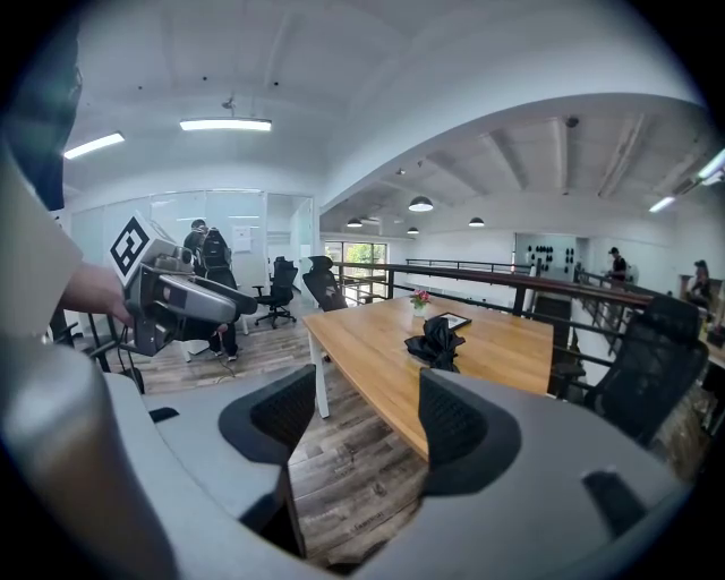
Measured in 3D, the distance from the spot at pixel x=342, y=428 to the umbrella @ x=436, y=341 is 1.0 metres.
The range from the camera to the umbrella @ x=436, y=341 is 0.5 metres.
In this image, the depth of the spot at pixel x=257, y=241 is roughly 2.8 metres.
Measured in 3D, the distance from the spot at pixel x=314, y=236 to the spot at pixel x=352, y=364 is 3.3 metres.
From where the picture was taken, the spot at pixel x=314, y=236 is about 3.4 metres away.
